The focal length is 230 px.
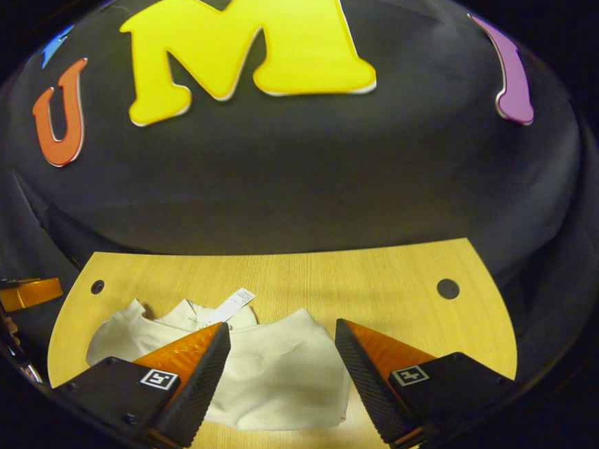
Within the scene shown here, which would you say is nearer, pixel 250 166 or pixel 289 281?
pixel 250 166

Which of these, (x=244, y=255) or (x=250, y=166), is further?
(x=244, y=255)

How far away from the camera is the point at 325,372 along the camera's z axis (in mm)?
263

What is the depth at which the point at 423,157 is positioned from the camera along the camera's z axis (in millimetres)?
302

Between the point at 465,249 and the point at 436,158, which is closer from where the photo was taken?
the point at 436,158

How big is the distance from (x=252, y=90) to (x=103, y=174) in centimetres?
35.3

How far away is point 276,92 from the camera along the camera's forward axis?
0.24m

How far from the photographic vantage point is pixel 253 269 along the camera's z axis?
0.47 meters

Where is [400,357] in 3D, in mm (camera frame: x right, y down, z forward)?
(51, 72, 80)

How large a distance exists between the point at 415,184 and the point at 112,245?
81.0 cm

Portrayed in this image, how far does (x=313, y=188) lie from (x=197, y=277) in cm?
34.6

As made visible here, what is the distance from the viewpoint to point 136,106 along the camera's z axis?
8.92 inches

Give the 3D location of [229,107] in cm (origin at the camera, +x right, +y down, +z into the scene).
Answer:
(-9.4, -18.7, 25.6)

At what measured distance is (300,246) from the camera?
45.8 centimetres

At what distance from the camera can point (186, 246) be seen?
0.46 metres

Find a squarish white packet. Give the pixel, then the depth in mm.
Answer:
(267, 372), 272 mm

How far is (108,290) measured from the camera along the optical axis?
41.3 centimetres

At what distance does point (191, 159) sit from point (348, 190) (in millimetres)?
265
